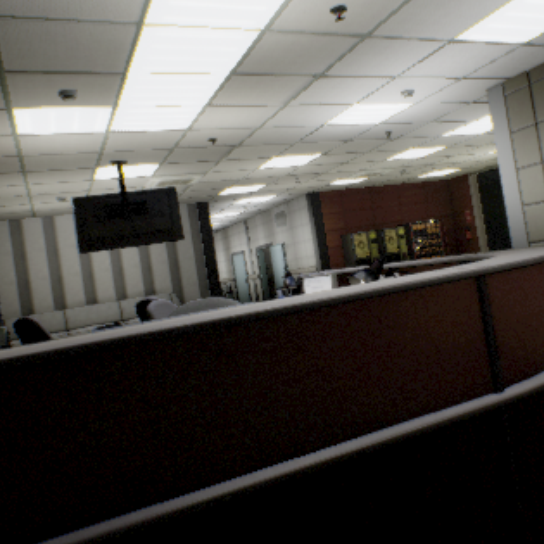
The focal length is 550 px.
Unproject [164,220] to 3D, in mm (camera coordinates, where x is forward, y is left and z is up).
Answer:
(8606, 1579, 818)

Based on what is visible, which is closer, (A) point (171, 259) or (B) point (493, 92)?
(B) point (493, 92)

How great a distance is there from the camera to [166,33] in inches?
175

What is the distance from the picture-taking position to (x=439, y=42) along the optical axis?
5276 millimetres

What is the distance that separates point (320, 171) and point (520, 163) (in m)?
5.86

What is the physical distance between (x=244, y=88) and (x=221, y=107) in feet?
2.18

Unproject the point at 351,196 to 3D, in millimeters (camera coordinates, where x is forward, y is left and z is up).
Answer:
(16153, -2425, 2297)

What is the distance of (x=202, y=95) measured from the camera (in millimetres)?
6070

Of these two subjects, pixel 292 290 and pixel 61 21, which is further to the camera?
pixel 292 290

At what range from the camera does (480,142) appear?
11.3 metres

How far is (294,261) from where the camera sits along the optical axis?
57.4 ft

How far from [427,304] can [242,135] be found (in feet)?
22.1

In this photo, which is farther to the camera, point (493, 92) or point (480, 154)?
point (480, 154)

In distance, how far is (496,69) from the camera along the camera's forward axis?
21.0ft

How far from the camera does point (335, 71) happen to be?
228 inches

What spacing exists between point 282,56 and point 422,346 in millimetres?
4167

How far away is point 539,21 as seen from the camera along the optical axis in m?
5.03

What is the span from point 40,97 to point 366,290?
197 inches

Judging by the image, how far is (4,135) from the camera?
6694 mm

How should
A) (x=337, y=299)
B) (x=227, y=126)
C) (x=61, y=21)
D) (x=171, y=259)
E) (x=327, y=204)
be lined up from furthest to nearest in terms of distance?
(x=327, y=204)
(x=171, y=259)
(x=227, y=126)
(x=61, y=21)
(x=337, y=299)

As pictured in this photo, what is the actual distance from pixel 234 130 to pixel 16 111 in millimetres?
2793

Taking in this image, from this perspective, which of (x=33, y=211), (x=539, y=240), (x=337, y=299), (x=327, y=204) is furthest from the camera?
(x=327, y=204)

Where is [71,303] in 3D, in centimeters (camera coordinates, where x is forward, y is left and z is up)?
(1346, 455, -67)
